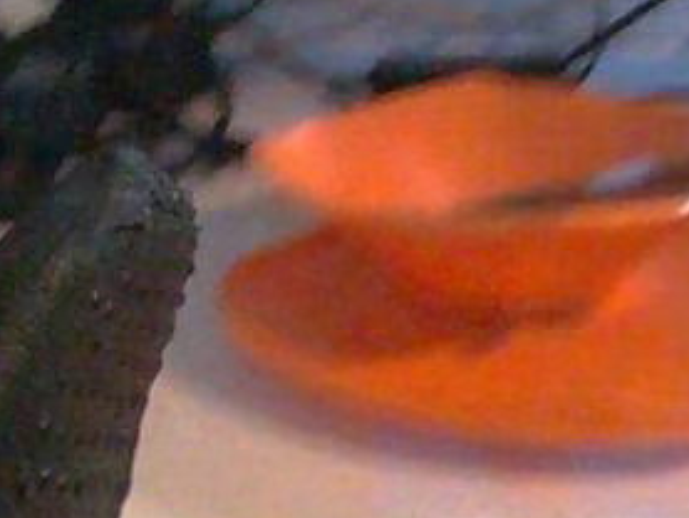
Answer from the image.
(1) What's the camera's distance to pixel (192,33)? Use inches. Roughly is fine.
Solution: 28 inches
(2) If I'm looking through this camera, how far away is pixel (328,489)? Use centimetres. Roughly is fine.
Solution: 30 centimetres
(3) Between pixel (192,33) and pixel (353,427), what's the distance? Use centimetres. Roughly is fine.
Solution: 45 centimetres
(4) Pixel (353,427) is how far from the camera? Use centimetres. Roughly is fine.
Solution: 32 centimetres
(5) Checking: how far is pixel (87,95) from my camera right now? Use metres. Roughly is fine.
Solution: 0.51 metres
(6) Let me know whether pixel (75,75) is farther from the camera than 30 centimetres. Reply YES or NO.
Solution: YES
